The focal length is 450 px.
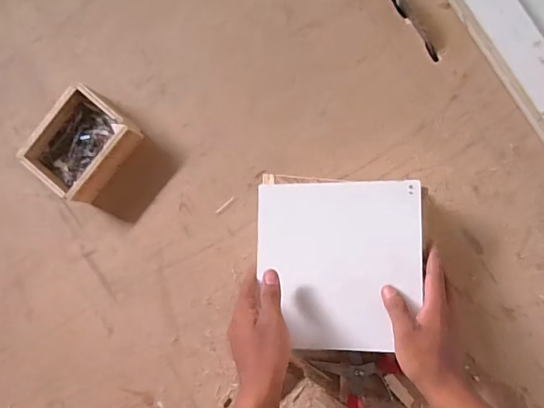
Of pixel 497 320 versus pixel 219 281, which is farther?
pixel 219 281

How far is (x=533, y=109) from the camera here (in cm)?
51.9

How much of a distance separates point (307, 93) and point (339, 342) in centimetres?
32.9

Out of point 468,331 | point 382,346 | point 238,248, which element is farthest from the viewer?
point 238,248

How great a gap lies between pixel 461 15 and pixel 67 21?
20.97 inches

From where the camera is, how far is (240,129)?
636 mm

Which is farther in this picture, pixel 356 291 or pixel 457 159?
pixel 457 159

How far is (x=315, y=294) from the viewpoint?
52.0cm

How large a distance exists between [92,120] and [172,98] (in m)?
0.11

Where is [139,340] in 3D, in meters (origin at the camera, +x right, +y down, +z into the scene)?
(-0.178, 0.191, 0.639)

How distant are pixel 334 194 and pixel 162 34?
13.19 inches

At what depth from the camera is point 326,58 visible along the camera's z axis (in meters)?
0.62

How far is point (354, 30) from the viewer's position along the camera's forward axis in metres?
0.61

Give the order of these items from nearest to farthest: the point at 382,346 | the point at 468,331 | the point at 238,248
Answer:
1. the point at 382,346
2. the point at 468,331
3. the point at 238,248

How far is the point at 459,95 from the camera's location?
0.57 metres

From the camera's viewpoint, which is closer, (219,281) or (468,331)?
(468,331)

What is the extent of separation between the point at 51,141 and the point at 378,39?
44.8 cm

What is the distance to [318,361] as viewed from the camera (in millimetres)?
574

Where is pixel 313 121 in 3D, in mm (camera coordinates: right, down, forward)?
(59, -108, 617)

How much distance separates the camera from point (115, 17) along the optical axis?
0.69 meters

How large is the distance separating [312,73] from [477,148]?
0.24 m

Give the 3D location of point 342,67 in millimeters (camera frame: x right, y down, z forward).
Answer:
(98, -177, 610)

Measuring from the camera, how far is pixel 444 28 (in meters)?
0.59
